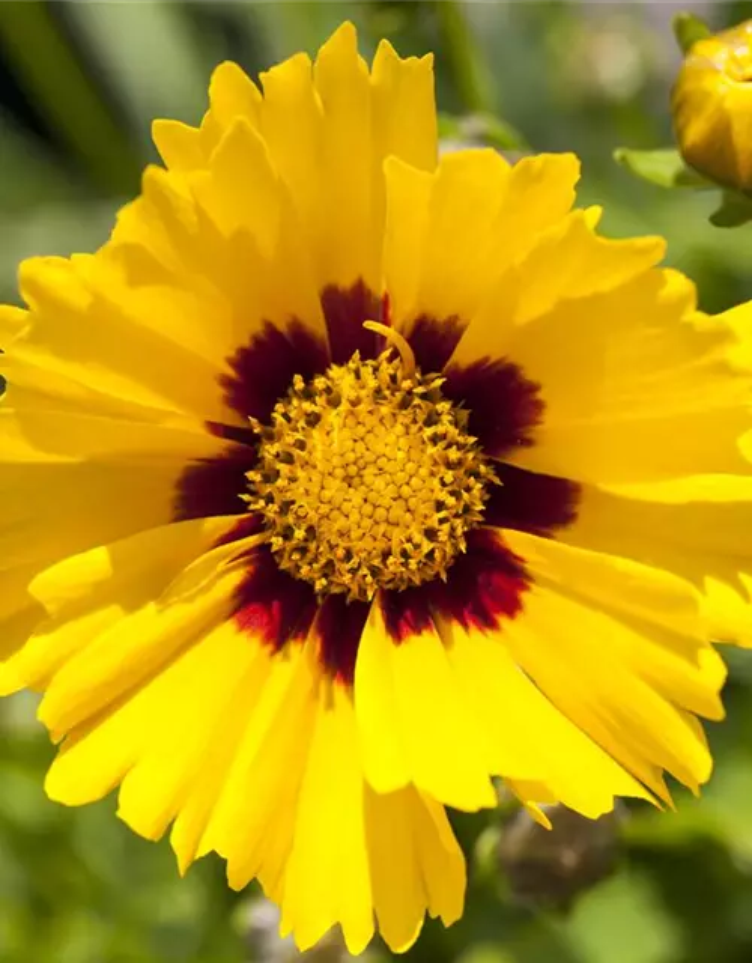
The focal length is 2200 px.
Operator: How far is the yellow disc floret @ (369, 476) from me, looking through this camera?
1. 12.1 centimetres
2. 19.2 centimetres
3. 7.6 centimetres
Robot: 1. 12.1 centimetres
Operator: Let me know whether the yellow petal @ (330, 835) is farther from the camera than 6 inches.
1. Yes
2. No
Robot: 2. No
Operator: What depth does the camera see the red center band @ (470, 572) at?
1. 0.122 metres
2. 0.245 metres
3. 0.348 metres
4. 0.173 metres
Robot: 1. 0.122 metres
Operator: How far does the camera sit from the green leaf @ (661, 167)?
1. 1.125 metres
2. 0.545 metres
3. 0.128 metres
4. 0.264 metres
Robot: 3. 0.128 metres
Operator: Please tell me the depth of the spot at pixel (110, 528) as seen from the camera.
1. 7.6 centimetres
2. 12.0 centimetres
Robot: 2. 12.0 centimetres
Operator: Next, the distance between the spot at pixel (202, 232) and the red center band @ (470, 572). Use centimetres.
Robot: 2.5 centimetres
